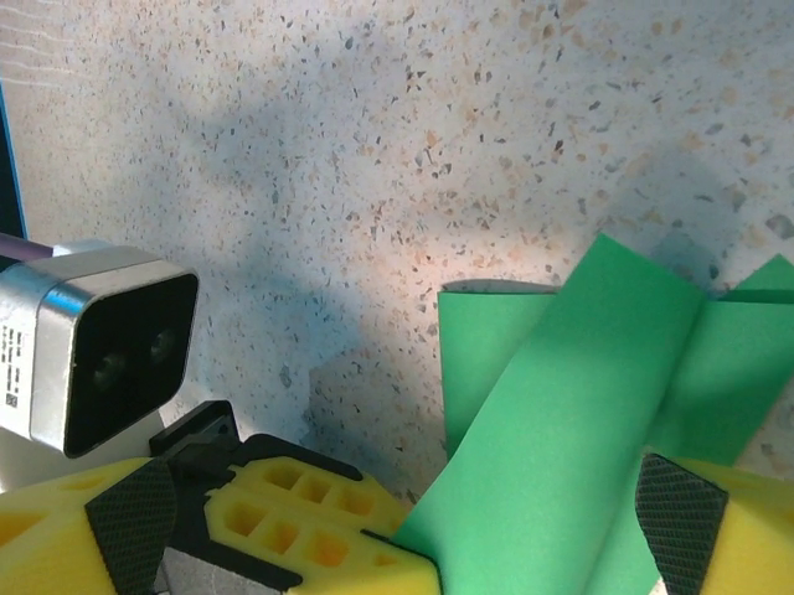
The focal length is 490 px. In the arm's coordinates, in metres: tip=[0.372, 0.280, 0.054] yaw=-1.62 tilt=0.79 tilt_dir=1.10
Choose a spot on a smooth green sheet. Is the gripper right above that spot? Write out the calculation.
Smooth green sheet: pixel (534, 496)
Where the gripper would land: (479, 440)
Error right in the picture ≈ 0.014 m
Error up in the picture ≈ -0.008 m
Picture right, in the arm's axes = (cos(yaw), sin(yaw)) = (cos(-1.62), sin(-1.62)) = (-0.049, -0.999)
Picture up, in the arm's axes = (-sin(yaw), cos(yaw)) = (0.999, -0.049)
Move = error right × picture right + error up × picture up = 0.014 × (-0.049, -0.999) + (-0.008) × (0.999, -0.049) = (-0.009, -0.014) m
New position = tip + move = (0.372, 0.280) + (-0.009, -0.014) = (0.363, 0.266) m
Distance to move = √((-0.009)² + (-0.014)²) = 0.017 m
Lined up (within 0.02 m)? 0.017 < 0.02, so yes
